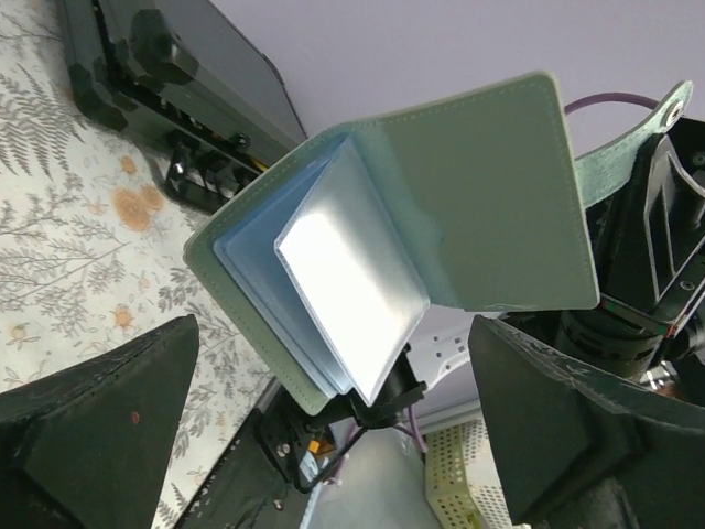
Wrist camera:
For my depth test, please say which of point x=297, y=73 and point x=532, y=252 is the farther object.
point x=297, y=73

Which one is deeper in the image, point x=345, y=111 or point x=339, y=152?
point x=345, y=111

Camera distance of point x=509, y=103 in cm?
14.4

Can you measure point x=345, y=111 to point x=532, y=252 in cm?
65.3

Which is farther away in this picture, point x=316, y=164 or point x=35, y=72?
point x=35, y=72

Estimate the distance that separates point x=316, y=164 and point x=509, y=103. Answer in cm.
6.3

